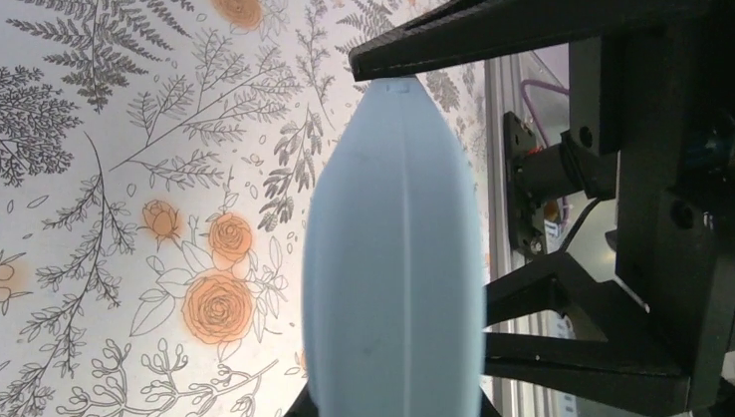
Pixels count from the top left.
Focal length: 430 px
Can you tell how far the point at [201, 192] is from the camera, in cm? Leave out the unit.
25.1
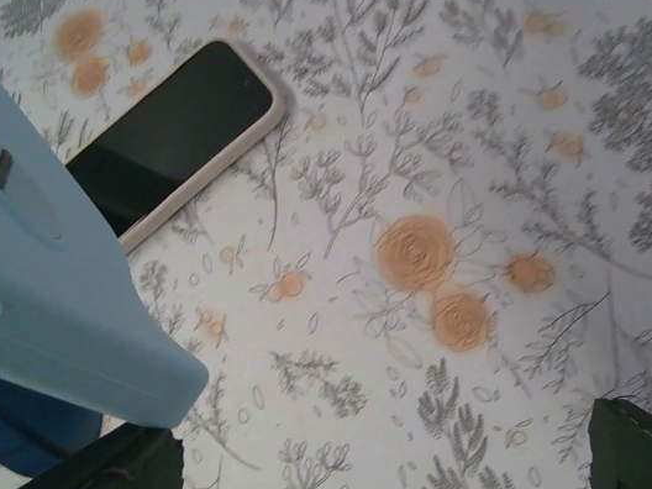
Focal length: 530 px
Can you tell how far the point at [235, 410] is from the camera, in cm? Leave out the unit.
26.8
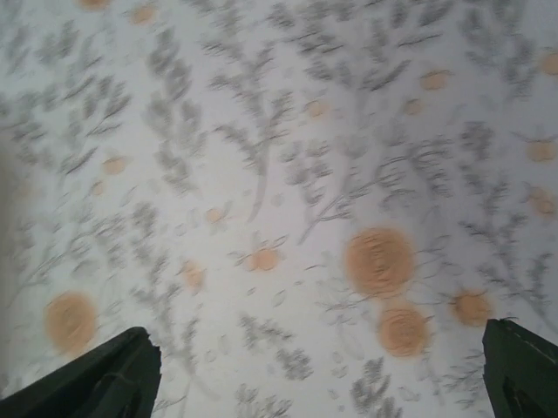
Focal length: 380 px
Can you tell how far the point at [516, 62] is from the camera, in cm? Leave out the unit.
19.1
